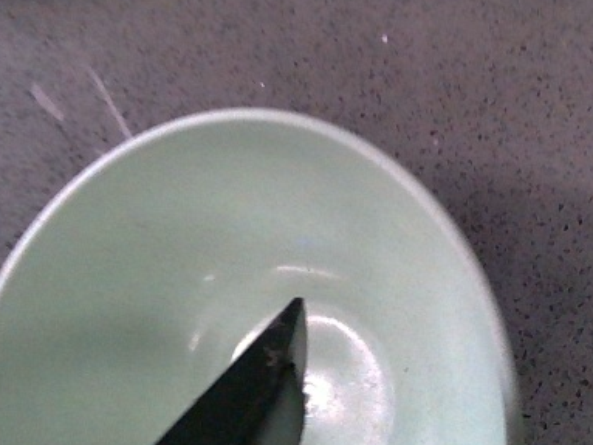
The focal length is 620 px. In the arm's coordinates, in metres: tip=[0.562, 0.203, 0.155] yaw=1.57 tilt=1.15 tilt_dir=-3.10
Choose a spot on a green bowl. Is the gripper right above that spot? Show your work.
Green bowl: at (228, 214)
Going straight down, the gripper lands at: (439, 443)
Gap right in the image ~ -0.056 m
Gap up in the image ~ 0.049 m
Image right, in the arm's axes = (cos(yaw), sin(yaw)) = (cos(1.57), sin(1.57)) = (0.001, 1.000)
Image up, in the arm's axes = (-sin(yaw), cos(yaw)) = (-1.000, 0.001)
Move = gap right * image right + gap up * image up = -0.056 * (0.001, 1.000) + 0.049 * (-1.000, 0.001) = (-0.049, -0.056) m
New position = tip + move = (0.562, 0.203) + (-0.049, -0.056) = (0.513, 0.147) m
Distance to move = sqrt((-0.049)**2 + (-0.056)**2) = 0.074 m
Lined up (within 0.02 m)? 0.074 >= 0.02, so no
